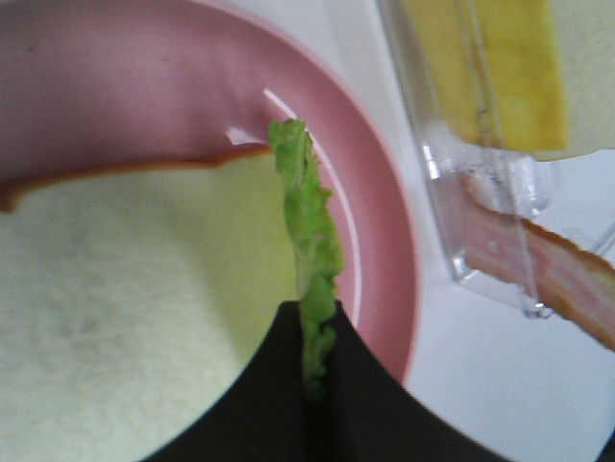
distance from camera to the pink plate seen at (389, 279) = 22 centimeters
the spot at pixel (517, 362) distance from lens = 33 centimeters
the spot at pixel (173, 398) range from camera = 15 centimeters
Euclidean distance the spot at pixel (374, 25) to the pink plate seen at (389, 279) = 12 centimeters
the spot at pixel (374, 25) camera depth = 23 centimeters
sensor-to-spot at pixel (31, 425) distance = 13 centimeters
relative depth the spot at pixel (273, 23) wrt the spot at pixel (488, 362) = -11 centimeters
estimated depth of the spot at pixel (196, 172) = 15 centimeters
